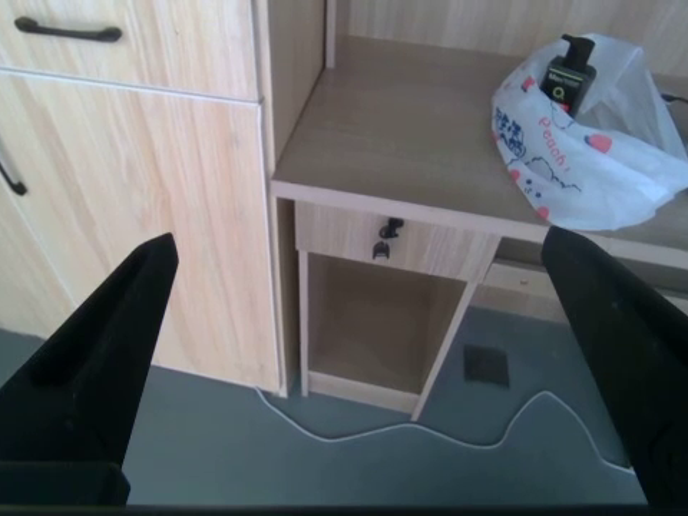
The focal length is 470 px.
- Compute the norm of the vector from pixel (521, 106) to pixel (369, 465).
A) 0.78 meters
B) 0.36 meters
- A) 0.78 meters
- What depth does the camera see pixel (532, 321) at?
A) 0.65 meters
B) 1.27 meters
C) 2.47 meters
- B) 1.27 meters
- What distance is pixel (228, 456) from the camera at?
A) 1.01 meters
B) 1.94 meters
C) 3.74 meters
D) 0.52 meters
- A) 1.01 meters
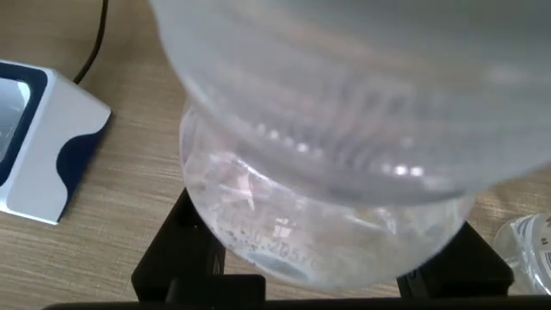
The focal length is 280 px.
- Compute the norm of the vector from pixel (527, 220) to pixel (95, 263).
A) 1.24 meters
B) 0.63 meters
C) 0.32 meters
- C) 0.32 meters
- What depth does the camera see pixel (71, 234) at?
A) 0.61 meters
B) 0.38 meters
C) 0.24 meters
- C) 0.24 meters
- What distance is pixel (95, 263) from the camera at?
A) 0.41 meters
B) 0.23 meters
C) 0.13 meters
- B) 0.23 meters
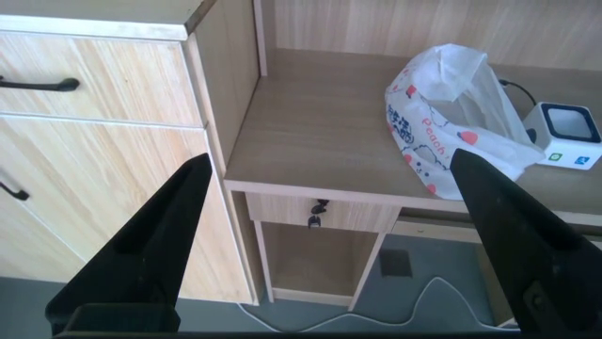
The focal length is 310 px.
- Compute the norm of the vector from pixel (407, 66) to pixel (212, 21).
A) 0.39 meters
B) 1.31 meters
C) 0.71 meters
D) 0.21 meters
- A) 0.39 meters
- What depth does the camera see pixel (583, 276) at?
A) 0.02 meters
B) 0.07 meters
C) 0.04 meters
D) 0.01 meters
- B) 0.07 meters
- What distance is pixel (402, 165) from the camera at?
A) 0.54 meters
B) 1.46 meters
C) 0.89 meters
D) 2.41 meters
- A) 0.54 meters
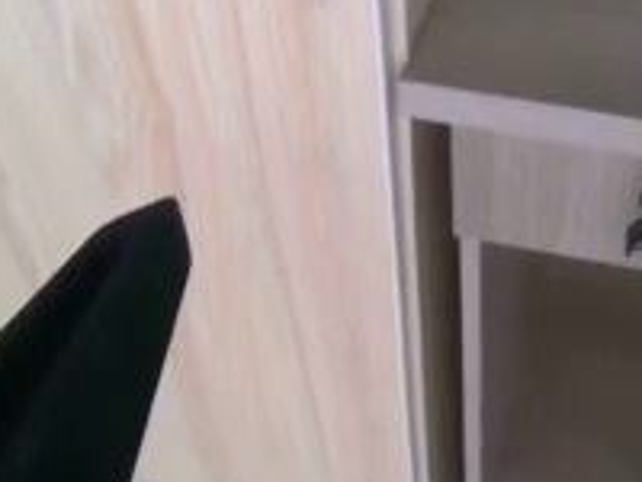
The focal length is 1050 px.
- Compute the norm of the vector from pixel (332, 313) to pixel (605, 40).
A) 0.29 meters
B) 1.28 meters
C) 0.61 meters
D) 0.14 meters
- A) 0.29 meters
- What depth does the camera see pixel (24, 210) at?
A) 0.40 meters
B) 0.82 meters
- B) 0.82 meters
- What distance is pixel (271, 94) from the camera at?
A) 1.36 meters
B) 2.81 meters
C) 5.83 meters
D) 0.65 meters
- D) 0.65 meters
